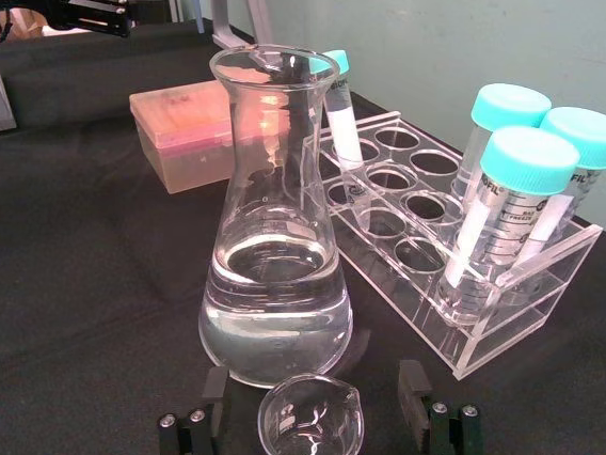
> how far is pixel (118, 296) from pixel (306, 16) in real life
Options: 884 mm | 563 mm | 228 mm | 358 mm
884 mm
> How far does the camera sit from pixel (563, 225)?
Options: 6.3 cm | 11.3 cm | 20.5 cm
20.5 cm
